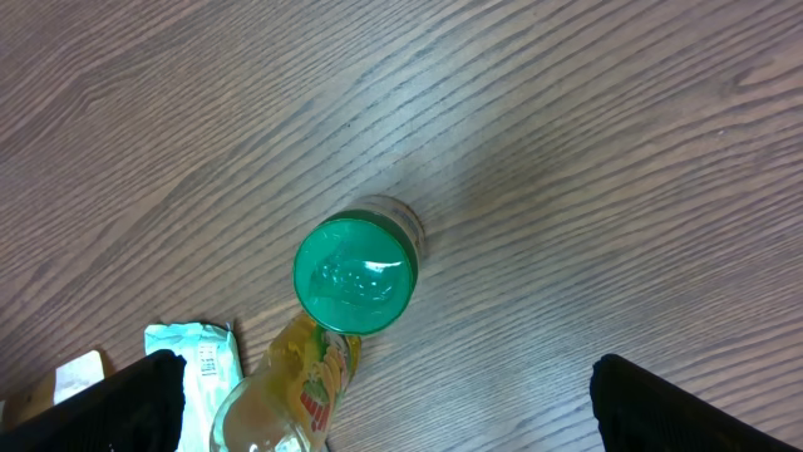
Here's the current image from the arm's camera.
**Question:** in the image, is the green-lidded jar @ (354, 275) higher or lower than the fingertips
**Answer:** higher

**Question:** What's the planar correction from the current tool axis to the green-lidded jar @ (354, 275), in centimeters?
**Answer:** left 2.3 centimeters; down 4.1 centimeters

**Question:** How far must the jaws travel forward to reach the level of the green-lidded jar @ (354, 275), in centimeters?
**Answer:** 10.9 centimeters

